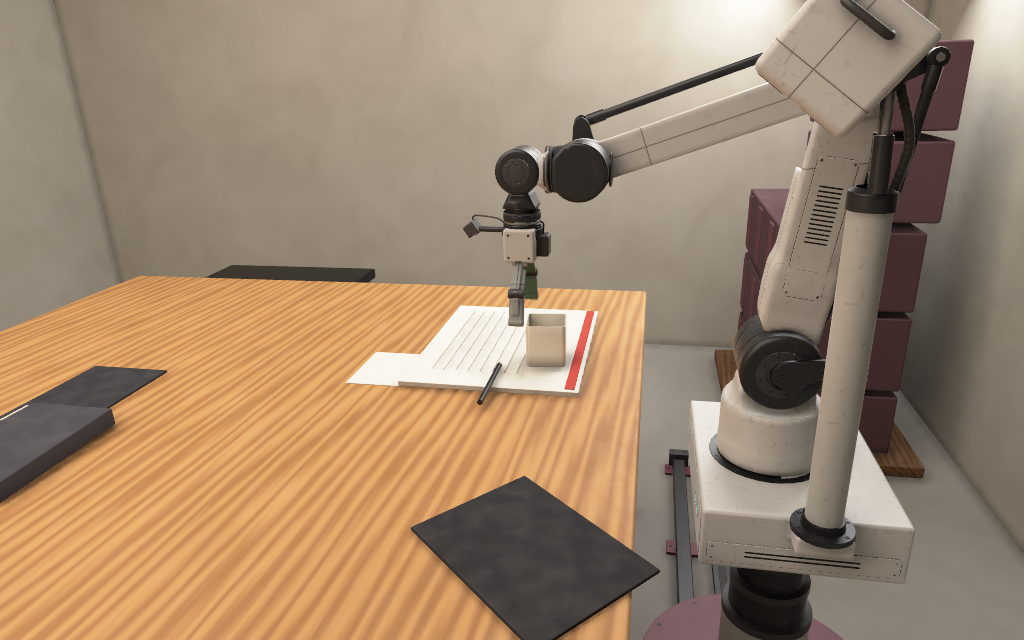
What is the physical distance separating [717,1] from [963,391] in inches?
76.73

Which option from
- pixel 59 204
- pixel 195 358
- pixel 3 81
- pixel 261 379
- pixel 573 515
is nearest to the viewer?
pixel 573 515

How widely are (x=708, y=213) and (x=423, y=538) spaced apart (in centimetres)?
279.3

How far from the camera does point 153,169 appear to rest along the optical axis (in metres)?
3.946

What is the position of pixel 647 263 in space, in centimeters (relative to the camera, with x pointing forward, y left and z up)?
(356.1, -71.1, 29.6)

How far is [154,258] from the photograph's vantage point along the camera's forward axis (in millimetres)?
4153

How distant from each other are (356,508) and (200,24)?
3429 mm

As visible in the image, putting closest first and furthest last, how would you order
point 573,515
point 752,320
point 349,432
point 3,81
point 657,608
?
point 573,515 < point 752,320 < point 349,432 < point 657,608 < point 3,81

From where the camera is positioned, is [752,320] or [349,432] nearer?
[752,320]

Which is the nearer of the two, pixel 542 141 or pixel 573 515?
pixel 573 515

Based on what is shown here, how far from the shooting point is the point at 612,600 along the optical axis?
87.3cm

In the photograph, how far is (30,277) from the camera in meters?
3.646

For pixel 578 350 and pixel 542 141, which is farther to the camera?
pixel 542 141

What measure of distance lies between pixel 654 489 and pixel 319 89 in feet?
8.687

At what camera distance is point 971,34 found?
8.322 feet

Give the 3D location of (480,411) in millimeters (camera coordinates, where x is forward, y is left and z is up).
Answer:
(1384, 64, -186)

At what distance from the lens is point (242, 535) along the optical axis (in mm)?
1029

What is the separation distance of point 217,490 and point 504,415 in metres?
0.538

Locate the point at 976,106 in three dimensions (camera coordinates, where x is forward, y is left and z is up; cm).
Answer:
(247.4, -169.3, 77.8)

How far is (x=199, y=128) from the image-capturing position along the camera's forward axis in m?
3.801

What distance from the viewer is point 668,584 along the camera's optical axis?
1.981 meters

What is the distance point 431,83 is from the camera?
11.362ft

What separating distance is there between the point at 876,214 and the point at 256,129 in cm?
357.5
